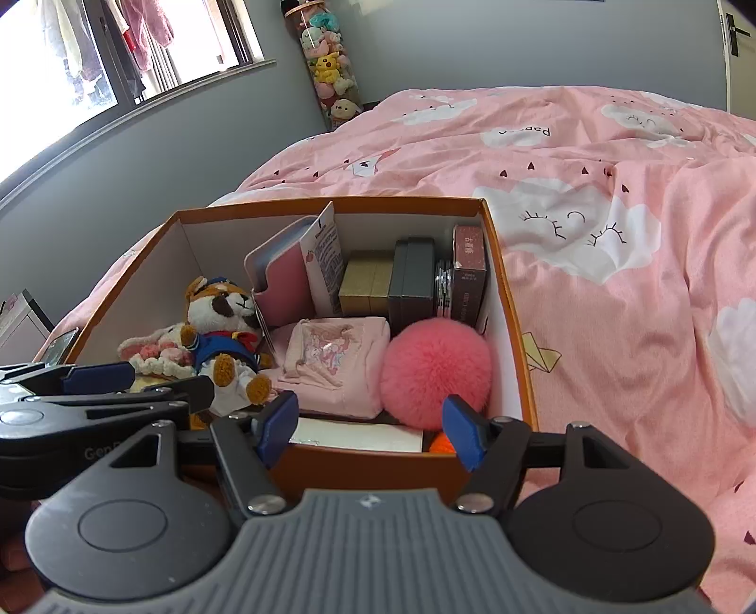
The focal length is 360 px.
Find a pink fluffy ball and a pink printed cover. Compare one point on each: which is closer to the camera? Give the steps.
Pink fluffy ball: at (437, 359), depth ≈ 22.3 cm
Pink printed cover: at (620, 199), depth ≈ 34.5 cm
Depths: 22.3 < 34.5
Closer to the camera: pink fluffy ball
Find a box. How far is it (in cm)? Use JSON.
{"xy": [208, 242], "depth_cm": 33.8}
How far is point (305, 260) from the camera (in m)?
0.280
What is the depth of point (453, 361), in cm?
22.1
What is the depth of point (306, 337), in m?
0.278
